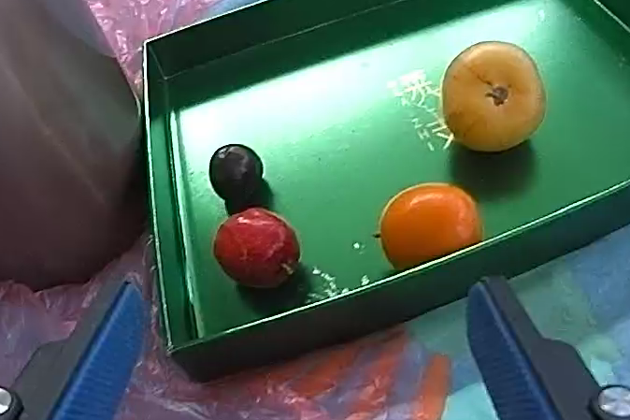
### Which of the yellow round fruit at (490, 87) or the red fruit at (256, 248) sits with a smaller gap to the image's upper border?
The yellow round fruit.

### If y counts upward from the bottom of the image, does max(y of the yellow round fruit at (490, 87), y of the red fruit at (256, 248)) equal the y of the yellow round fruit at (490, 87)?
Yes.

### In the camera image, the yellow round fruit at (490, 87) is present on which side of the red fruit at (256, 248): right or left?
Right.

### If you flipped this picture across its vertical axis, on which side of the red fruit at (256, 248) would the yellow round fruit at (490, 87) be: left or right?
Left.

